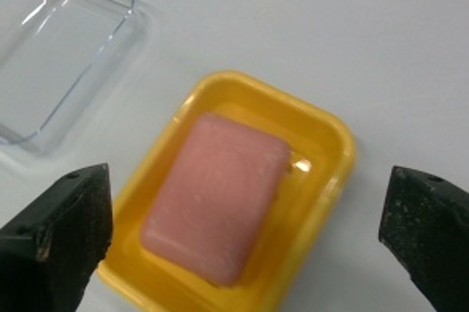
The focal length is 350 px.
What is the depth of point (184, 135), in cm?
18.9
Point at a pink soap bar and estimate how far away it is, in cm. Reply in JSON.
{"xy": [216, 195], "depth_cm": 16.2}
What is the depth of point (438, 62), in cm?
21.9
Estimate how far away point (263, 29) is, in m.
0.24
